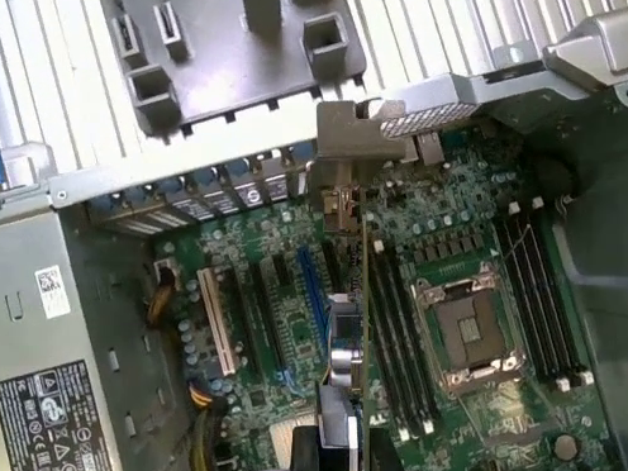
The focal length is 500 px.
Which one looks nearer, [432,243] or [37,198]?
[37,198]

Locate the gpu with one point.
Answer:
[337,213]

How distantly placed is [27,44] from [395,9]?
335mm

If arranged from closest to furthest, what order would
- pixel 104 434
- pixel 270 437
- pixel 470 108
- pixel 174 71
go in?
pixel 104 434 < pixel 470 108 < pixel 270 437 < pixel 174 71

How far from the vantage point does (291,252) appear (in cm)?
41.1

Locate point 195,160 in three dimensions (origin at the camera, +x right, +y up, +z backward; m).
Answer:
(-0.062, 0.039, -0.261)

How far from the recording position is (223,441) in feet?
1.288

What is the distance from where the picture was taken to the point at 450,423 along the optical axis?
40.0 cm

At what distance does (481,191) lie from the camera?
1.385 feet

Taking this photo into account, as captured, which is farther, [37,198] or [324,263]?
[324,263]

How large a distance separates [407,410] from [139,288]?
230mm

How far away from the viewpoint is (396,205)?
16.44 inches

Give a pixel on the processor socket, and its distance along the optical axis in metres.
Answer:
(467,334), 0.408 metres

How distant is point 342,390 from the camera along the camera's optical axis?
0.450ft

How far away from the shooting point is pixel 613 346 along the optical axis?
37.8 centimetres

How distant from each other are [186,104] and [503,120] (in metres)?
0.261

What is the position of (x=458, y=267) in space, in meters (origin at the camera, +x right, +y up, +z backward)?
(0.120, -0.027, -0.414)

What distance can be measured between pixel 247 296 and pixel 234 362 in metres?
0.053

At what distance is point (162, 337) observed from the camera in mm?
381
